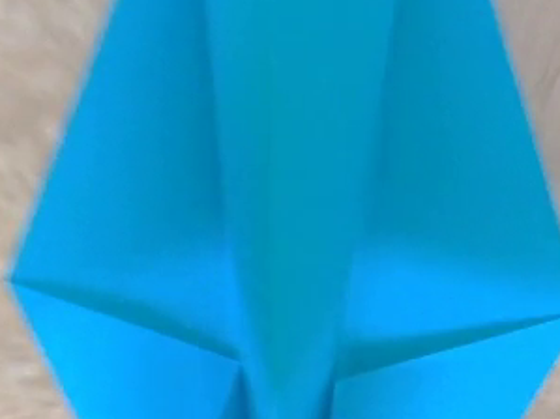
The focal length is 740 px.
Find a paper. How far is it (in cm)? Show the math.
Pixel: (296, 285)
Edges: (57, 379), (557, 226)
Apparent size = √((557 − 57)² + (379 − 226)²) = 523 px
True size ≈ 11.7 cm
Distance from the camera = focal length × true size ÷ apparent size = 740 × 11.7 ÷ 523 = 16.6 cm
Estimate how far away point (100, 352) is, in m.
0.160
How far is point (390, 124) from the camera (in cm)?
17.1
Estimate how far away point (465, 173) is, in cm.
17.0
